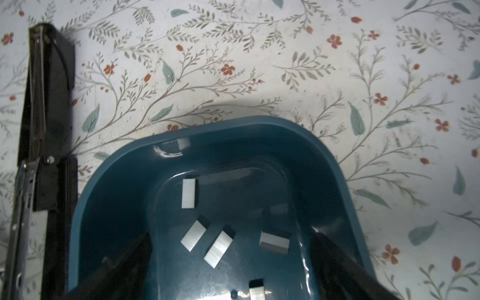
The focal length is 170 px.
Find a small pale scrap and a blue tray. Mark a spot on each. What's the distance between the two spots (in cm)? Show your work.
Small pale scrap: pixel (214, 255), depth ≈ 14.6 cm
Blue tray: pixel (265, 171), depth ≈ 16.2 cm
Gap across the image ≈ 8.2 cm
Depth gap = 16.2 - 14.6 = 1.6 cm
Total distance = sqrt(gap across the image^2 + depth gap^2) = sqrt(8.2^2 + 1.6^2) = 8.4 cm
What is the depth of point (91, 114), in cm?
18.6
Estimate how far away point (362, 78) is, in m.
0.18
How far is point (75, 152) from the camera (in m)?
0.18
